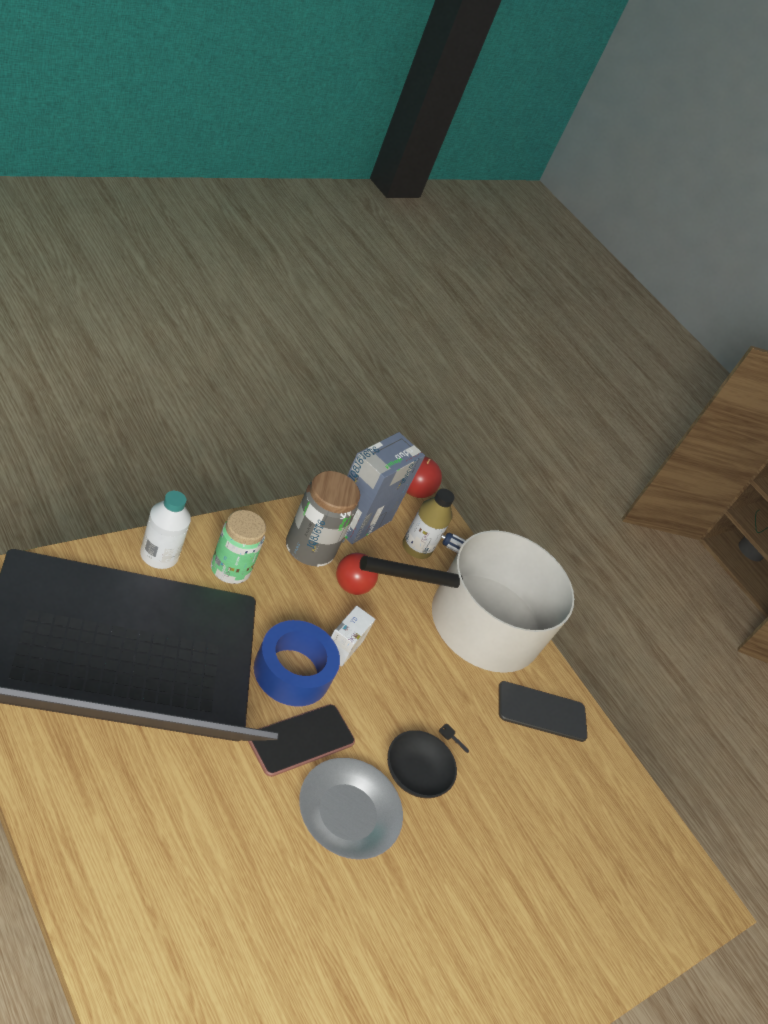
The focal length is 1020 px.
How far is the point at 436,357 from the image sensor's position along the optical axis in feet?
11.558

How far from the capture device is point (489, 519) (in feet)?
9.987

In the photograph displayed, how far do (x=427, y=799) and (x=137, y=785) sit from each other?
39.5 centimetres

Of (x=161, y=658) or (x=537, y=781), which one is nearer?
(x=161, y=658)

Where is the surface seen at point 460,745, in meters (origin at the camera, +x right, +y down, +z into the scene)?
(0.111, 0.340, 1.483)

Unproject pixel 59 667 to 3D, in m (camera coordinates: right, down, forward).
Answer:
(-0.425, 0.204, 1.335)

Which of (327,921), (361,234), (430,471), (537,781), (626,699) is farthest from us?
(361,234)

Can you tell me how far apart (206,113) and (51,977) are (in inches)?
112.62

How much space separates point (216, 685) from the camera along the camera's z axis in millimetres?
1399

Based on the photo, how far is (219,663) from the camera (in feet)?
4.676

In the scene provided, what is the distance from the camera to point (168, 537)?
146.8 cm

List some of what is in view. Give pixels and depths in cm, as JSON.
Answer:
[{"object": "jar", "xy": [238, 546], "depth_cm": 147.9}, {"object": "bottle", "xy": [429, 525], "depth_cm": 166.1}]

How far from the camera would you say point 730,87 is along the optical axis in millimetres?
3934

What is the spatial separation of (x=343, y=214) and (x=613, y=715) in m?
2.257

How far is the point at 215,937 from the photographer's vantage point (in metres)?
1.184

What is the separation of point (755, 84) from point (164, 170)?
2.237 metres

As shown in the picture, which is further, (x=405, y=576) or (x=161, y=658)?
(x=405, y=576)

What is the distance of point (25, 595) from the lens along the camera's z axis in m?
1.393
